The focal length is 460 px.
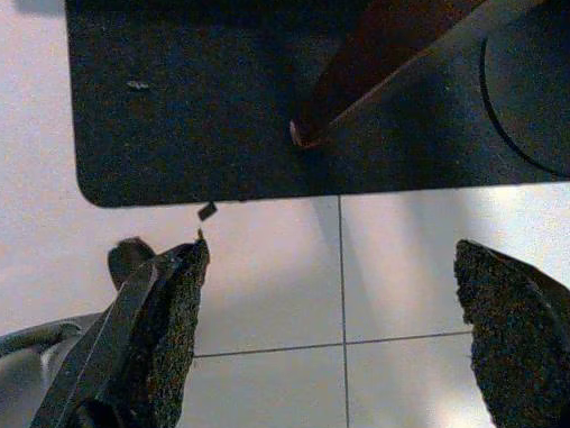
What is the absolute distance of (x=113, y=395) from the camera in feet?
0.221

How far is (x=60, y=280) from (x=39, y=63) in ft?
1.039

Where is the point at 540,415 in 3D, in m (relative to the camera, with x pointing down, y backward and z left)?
(0.034, -0.077, -0.043)

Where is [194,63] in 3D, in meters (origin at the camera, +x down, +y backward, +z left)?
(-0.228, -0.682, 0.136)

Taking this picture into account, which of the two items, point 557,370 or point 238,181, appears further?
point 238,181

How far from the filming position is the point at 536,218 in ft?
2.484

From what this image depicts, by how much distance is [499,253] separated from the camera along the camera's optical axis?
3.95 inches

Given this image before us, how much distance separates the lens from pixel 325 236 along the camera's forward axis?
714mm

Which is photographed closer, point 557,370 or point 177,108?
point 557,370

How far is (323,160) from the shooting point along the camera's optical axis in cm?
71.1

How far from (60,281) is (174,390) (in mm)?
645

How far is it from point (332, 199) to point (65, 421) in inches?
25.95

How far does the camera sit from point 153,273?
0.090 metres

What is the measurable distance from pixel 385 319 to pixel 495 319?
26.25 inches

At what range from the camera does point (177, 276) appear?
9.1 centimetres

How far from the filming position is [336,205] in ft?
2.353

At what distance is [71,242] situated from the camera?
26.02 inches

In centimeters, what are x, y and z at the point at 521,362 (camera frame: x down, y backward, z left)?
(2.7, -8.4, -4.4)

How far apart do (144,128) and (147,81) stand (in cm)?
7.1

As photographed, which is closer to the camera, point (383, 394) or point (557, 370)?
point (557, 370)

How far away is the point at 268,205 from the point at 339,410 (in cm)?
34.5
